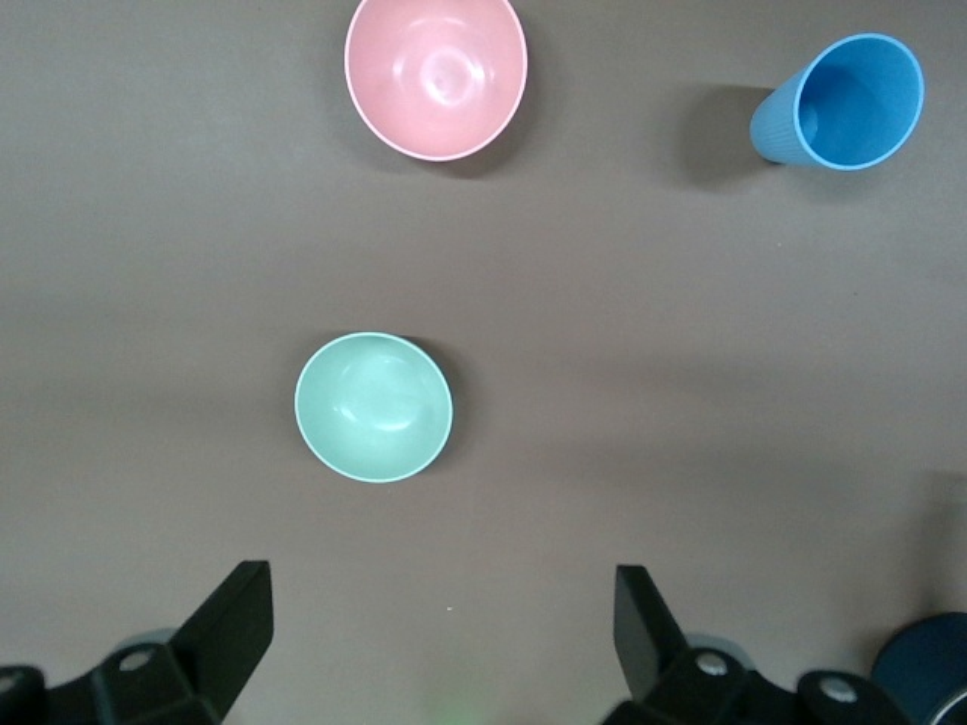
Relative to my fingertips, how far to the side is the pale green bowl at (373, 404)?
Probably 91 mm to the left.
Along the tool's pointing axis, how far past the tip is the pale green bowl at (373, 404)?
About 382 mm.
